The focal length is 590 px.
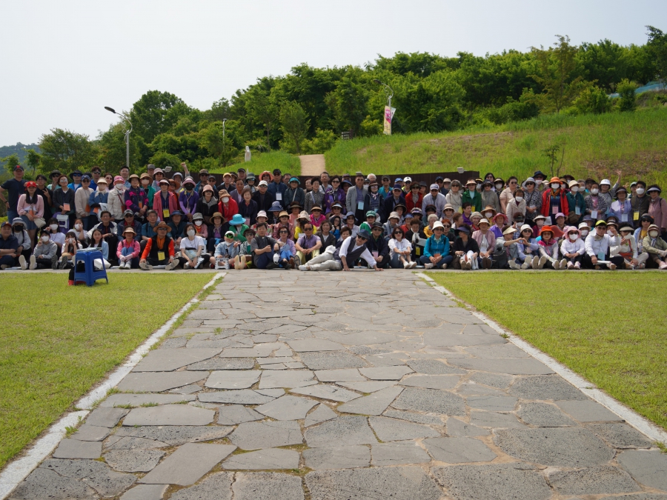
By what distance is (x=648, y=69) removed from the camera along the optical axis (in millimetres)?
61982

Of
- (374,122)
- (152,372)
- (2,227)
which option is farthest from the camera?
(374,122)

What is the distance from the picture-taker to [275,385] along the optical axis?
16.5ft

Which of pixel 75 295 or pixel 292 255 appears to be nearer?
pixel 75 295

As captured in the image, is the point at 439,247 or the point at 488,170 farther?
the point at 488,170

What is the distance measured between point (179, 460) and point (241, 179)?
13.1 m

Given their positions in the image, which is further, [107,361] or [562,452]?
[107,361]

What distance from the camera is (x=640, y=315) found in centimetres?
767

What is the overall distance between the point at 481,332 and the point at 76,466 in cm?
486

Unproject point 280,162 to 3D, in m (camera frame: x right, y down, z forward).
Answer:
(-3.45, -5.69, 38.10)

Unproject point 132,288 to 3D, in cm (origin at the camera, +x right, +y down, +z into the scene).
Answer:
(-350, 67, 1018)

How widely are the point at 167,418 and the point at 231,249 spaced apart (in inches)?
401

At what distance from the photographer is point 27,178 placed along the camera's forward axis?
53.0m

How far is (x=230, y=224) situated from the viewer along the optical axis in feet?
48.7

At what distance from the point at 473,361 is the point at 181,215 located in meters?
10.8

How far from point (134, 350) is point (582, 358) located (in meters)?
4.51

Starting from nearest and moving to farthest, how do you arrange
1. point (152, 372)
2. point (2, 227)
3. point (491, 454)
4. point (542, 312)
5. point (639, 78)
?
point (491, 454) → point (152, 372) → point (542, 312) → point (2, 227) → point (639, 78)

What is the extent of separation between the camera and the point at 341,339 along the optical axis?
22.0 feet

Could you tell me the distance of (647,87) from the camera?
57.5 metres

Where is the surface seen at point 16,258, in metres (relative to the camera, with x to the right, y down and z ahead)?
(-7.54, 0.19, 13.89)

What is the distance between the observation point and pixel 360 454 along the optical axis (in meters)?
3.68

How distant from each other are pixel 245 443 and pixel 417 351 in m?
2.77

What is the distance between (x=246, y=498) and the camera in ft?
10.3
